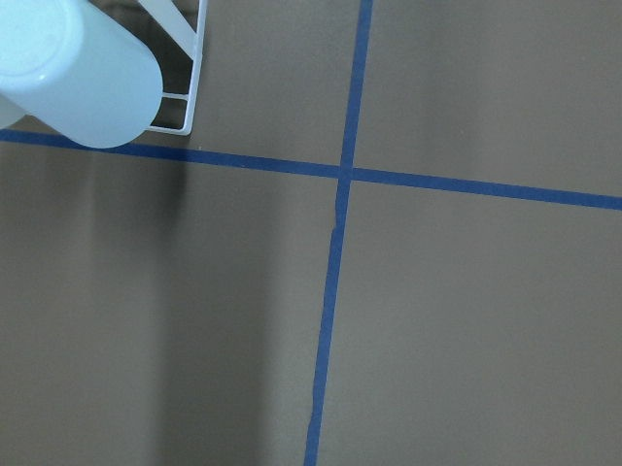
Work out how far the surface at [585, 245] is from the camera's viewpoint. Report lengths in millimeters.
The camera is 348 mm from the surface at [585, 245].
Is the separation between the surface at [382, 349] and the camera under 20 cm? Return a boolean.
false
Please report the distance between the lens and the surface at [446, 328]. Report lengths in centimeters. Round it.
Maybe 35 cm.
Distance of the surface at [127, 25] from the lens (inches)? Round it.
14 in, roughly.
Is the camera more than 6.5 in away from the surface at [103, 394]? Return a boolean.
true
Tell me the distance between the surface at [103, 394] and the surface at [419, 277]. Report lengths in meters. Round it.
Around 0.27 m.
